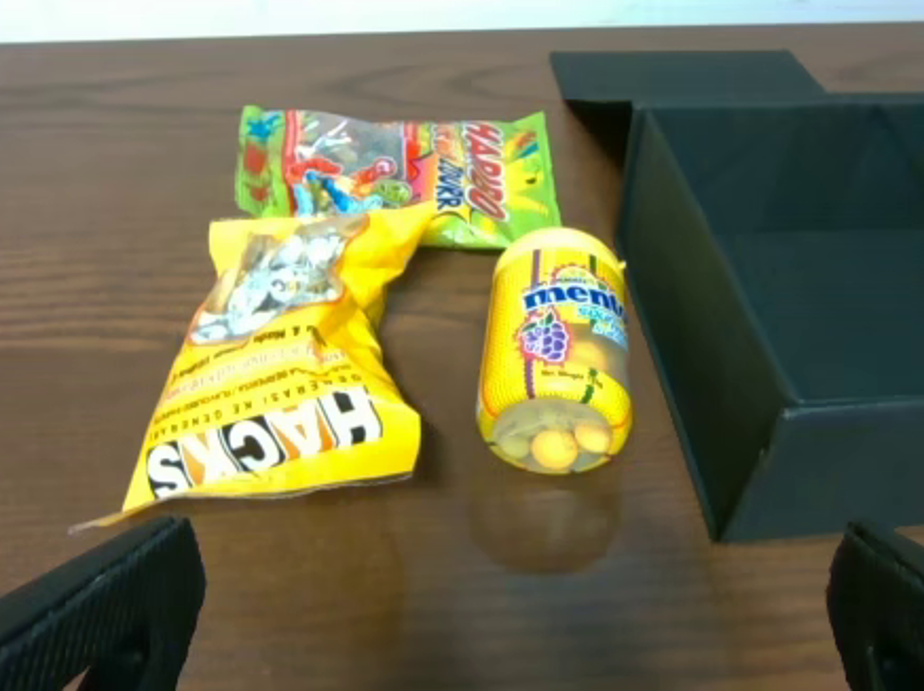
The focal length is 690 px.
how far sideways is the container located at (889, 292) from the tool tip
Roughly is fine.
right 19cm
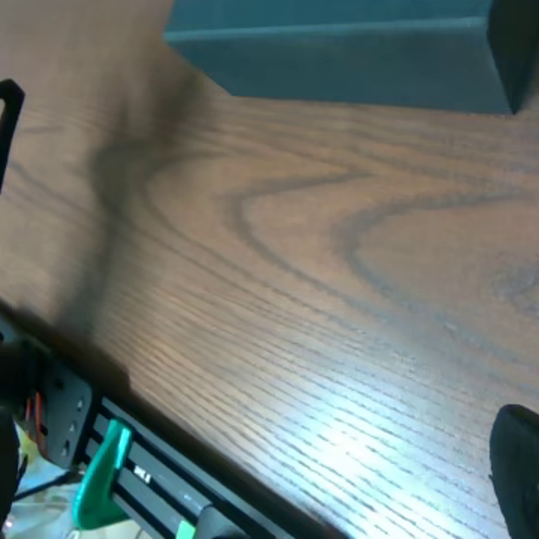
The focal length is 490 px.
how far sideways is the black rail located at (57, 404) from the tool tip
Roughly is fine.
left 15cm
